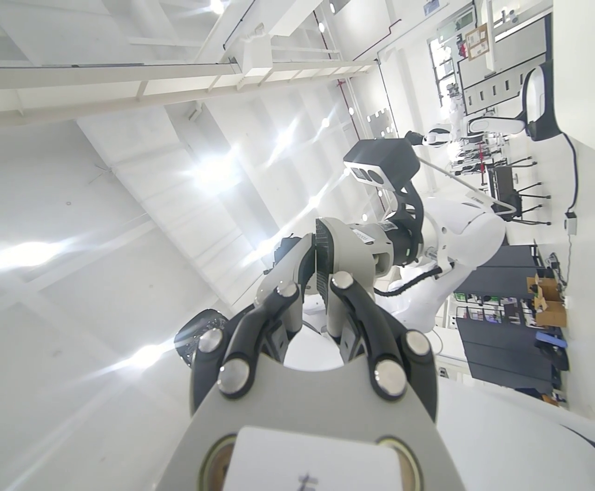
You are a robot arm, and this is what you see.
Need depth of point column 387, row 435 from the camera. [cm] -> about 5.2 centimetres
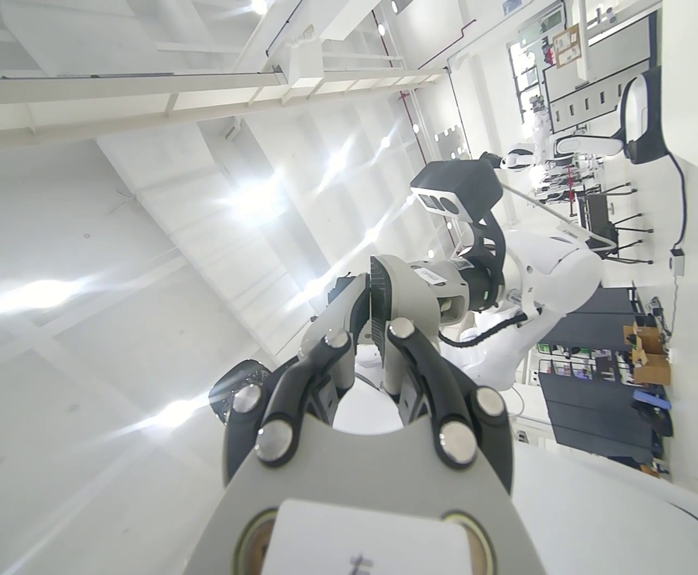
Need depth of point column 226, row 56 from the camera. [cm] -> about 307.9 centimetres
